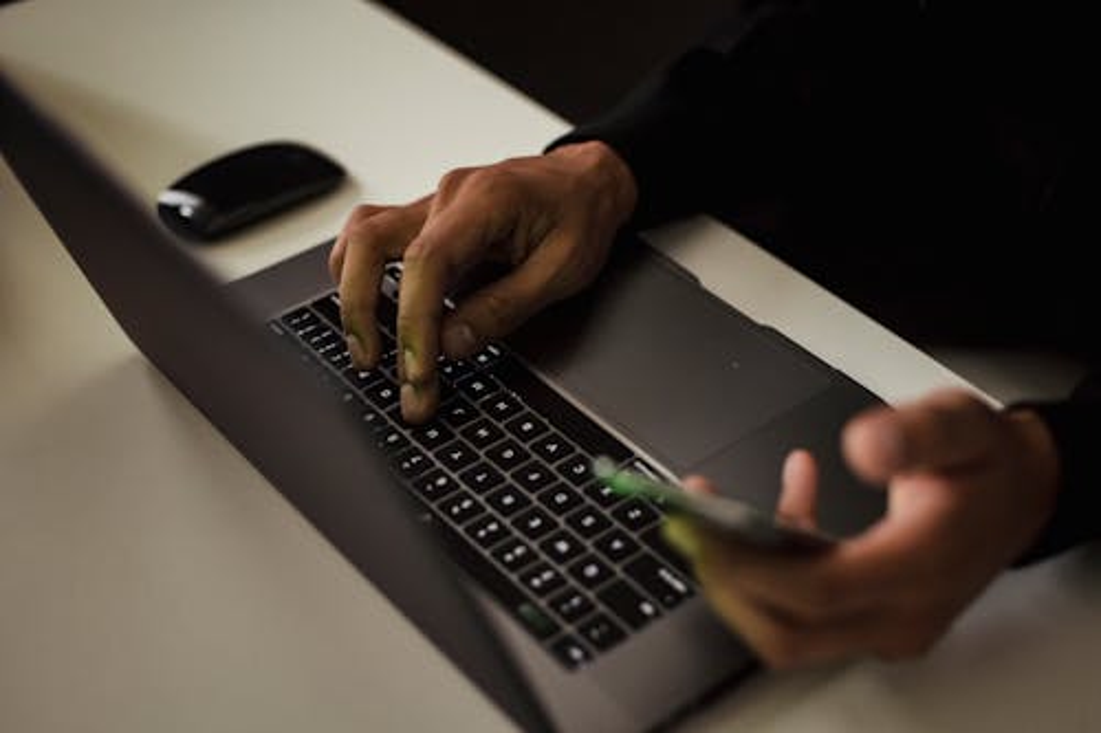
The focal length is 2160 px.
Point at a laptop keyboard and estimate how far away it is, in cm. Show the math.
Position in the image: (511, 485)
Edge pixels: (318, 300), (657, 617)
Span in pixels = √((657 − 318)² + (617 − 300)²) = 464 px
True span ≈ 22.0 cm
Depth = focal length × true span ÷ span in pixels = 2160 × 22.0 ÷ 464 = 102.4 cm
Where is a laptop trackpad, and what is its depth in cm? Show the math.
Position in the image: (668, 362)
Edge pixels: (533, 320), (807, 399)
Span in pixels = √((807 − 533)² + (399 − 320)²) = 285 px
True span ≈ 14.6 cm
Depth = focal length × true span ÷ span in pixels = 2160 × 14.6 ÷ 285 = 110.7 cm
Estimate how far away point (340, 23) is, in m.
1.434
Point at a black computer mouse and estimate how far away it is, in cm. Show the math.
Position in the image: (245, 188)
Edge pixels: (159, 214), (338, 163)
Span in pixels = √((338 − 159)² + (214 − 163)²) = 186 px
True span ≈ 10.7 cm
Depth = focal length × true span ÷ span in pixels = 2160 × 10.7 ÷ 186 = 124.3 cm
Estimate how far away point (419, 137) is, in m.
1.320
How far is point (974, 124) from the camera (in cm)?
132.1
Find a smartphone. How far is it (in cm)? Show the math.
Position in the image: (712, 511)
Edge pixels: (593, 469), (826, 546)
Span in pixels = √((826 − 593)² + (546 − 469)²) = 245 px
True span ≈ 9.9 cm
Depth = focal length × true span ÷ span in pixels = 2160 × 9.9 ÷ 245 = 87.3 cm
